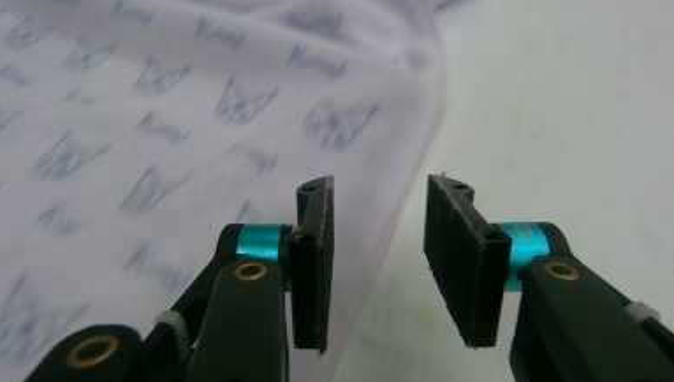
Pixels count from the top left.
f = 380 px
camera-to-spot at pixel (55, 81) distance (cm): 21.0
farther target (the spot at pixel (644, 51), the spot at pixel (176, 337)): spot at pixel (644, 51)
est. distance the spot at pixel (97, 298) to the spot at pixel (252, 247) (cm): 9.1
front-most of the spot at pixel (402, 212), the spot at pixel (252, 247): spot at pixel (252, 247)
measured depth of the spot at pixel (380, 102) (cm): 18.4
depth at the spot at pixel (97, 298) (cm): 13.7
